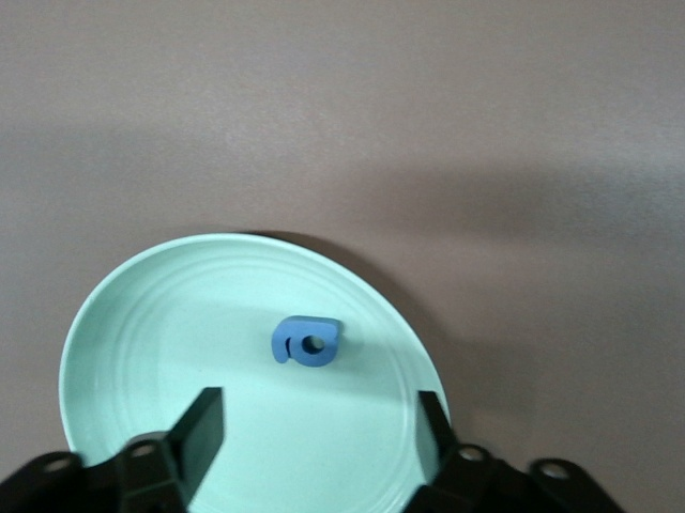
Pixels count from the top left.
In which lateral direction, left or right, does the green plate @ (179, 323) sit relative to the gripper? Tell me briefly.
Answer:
Relative to the end effector, the green plate @ (179, 323) falls on the left.
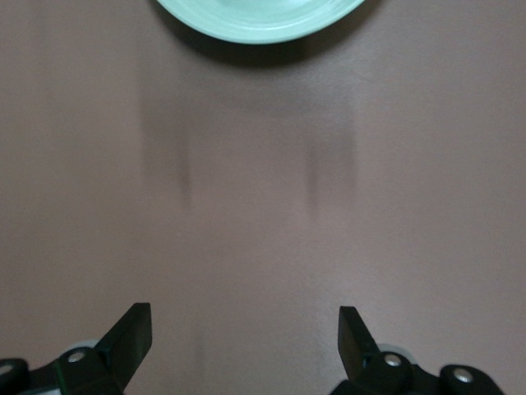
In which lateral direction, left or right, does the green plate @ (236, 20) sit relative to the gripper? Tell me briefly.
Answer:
Relative to the end effector, the green plate @ (236, 20) falls on the left.
